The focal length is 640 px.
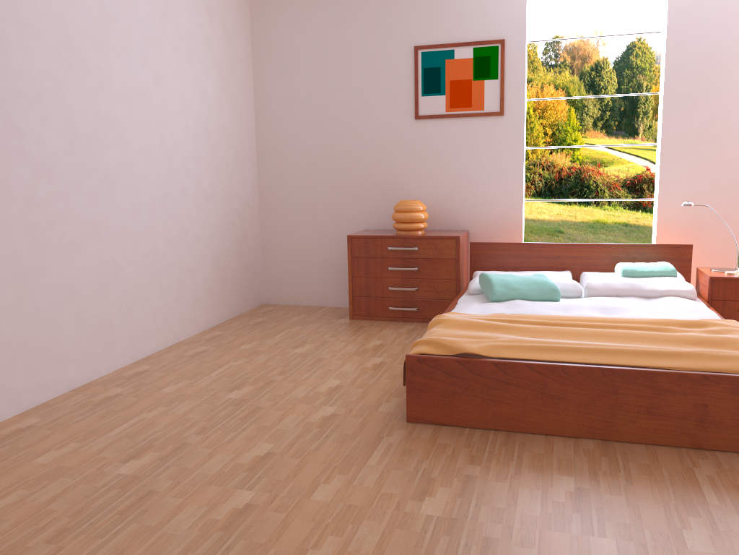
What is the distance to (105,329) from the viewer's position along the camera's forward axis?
3.48 m

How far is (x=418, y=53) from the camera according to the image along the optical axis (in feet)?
15.2

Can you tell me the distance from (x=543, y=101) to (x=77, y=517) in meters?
5.70

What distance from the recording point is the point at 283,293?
207 inches

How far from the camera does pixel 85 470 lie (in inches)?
92.1

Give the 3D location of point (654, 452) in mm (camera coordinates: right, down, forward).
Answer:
(1067, 654, 2393)

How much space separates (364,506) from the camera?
6.73ft

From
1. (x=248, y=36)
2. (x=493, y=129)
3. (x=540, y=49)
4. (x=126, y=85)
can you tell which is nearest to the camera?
(x=126, y=85)

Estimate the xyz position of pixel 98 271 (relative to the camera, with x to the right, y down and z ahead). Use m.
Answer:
(-1.44, -0.03, 3.41)

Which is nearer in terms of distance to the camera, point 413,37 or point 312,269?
point 413,37

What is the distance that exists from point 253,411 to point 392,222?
7.76ft

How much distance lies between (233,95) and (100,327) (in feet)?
6.98

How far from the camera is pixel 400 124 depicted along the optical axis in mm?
4767

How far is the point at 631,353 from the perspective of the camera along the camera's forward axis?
2.55 meters

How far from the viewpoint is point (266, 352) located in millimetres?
3866

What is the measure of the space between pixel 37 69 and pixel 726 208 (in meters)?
4.14

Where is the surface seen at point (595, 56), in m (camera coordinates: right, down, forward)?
(2.20, -2.14, 6.22)

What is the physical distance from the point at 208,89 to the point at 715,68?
132 inches

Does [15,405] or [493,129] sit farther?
[493,129]

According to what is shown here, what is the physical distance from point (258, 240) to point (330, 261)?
62 centimetres

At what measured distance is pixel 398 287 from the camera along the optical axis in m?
4.55

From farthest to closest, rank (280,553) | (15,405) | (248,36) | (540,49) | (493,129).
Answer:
(540,49) > (248,36) > (493,129) > (15,405) > (280,553)

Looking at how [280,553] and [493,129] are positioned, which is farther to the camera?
[493,129]
